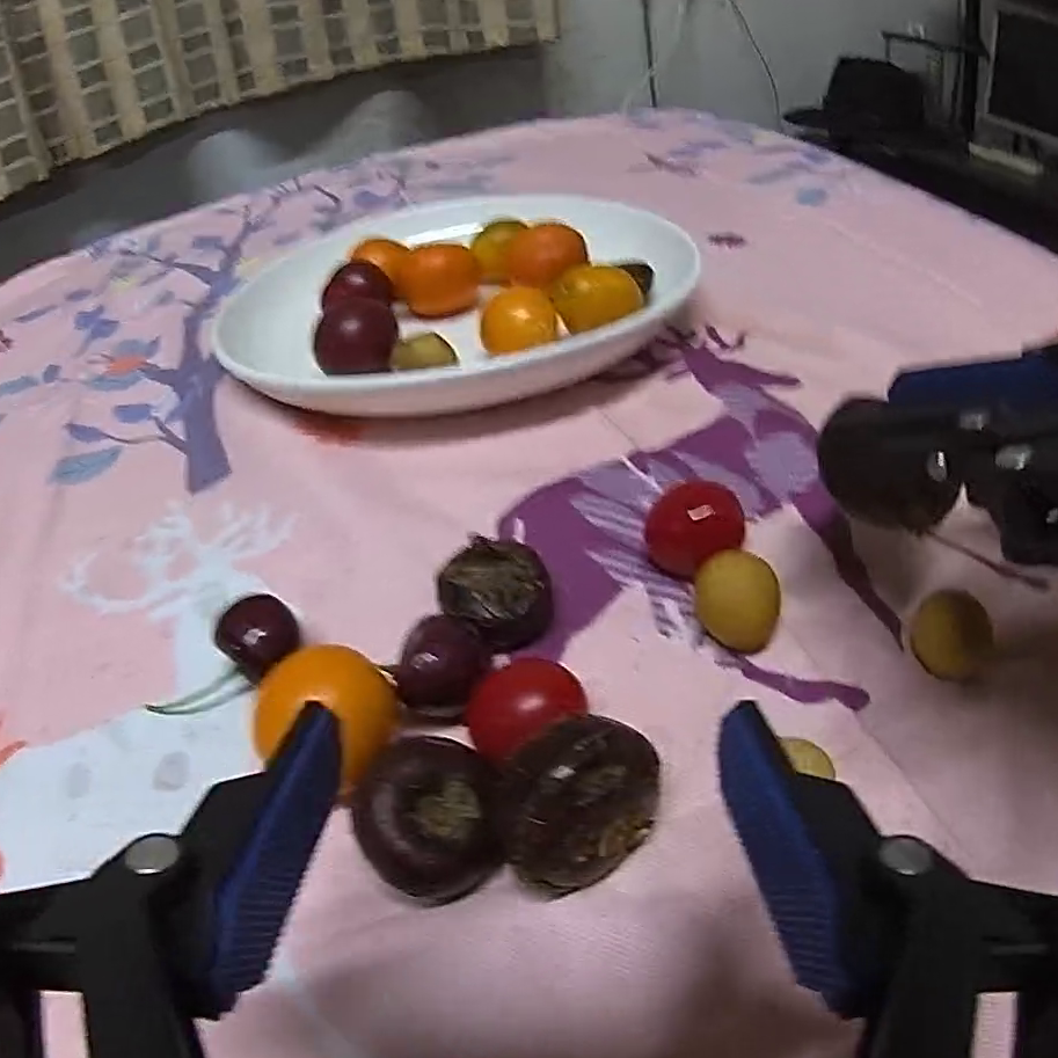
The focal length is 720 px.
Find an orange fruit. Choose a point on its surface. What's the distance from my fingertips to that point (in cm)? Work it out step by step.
Where the fingertips would meet: pixel (526, 722), depth ≈ 13.1 cm
Orange fruit: pixel (520, 316), depth ≈ 29.0 cm
Ahead = object depth - fingertip depth = 29.0 - 13.1 = 15.9 cm
Right of the fingertips ≈ -0.3 cm
Down from the fingertips ≈ -12.7 cm
Distance = √(ahead² + right² + down²) = √(15.9² + (-0.3)² + (-12.7)²) = 20.4 cm
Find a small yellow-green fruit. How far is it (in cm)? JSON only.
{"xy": [951, 630], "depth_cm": 17.2}
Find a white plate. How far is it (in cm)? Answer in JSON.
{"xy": [262, 327], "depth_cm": 35.9}
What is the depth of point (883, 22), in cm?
110.3
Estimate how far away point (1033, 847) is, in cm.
13.4
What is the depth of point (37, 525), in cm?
27.2
